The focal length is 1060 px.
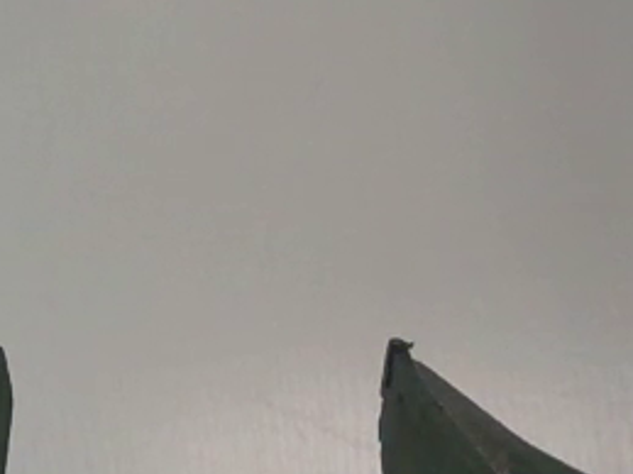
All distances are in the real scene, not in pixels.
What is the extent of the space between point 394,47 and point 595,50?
5.5cm

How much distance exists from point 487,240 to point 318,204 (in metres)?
0.052

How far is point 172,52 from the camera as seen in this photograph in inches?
13.15

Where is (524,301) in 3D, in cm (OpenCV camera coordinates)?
(5.8, 1.8, 30.7)

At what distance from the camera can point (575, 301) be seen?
0.301 meters

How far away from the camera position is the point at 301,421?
0.342 m

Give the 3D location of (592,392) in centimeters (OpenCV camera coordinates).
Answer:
(7.6, 4.4, 30.4)

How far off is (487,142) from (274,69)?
0.068 metres

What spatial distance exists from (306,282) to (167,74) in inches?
3.15

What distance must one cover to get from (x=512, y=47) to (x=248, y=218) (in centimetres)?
9.7

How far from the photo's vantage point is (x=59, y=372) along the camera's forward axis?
376mm

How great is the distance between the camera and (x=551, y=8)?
0.288 metres

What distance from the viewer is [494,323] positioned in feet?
1.019

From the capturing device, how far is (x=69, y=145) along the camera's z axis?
1.167ft

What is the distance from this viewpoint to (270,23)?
0.319m

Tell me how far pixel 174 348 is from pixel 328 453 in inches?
2.46

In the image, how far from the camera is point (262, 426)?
1.140 feet

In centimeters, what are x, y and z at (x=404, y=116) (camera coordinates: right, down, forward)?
(2.4, -3.5, 30.9)
